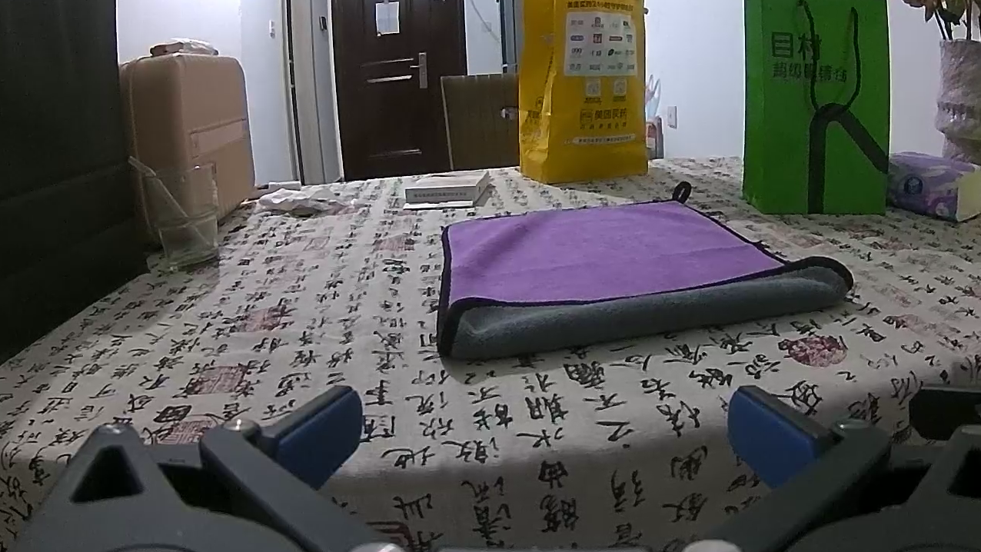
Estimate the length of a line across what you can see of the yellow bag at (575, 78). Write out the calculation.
Actual size: about 19.2 cm
Opposite edges: (520, 79), (644, 78)
Apparent size = sqrt((644 - 520)^2 + (79 - 78)^2) = 124 px
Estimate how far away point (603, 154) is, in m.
0.852
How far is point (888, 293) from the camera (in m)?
0.400
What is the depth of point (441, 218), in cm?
67.4
